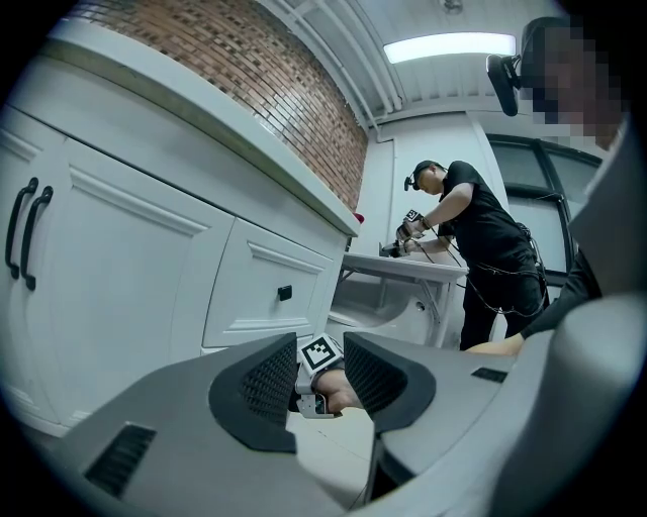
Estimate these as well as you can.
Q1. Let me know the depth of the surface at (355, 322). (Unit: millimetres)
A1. 659 mm.

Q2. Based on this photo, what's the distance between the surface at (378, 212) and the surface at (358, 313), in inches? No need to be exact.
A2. 38 in.

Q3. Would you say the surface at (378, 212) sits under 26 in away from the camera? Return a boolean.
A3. False

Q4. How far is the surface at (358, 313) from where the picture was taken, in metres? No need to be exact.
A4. 0.87 m.

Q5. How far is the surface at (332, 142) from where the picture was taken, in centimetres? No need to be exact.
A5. 113 cm.

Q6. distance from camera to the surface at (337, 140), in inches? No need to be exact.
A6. 47 in.

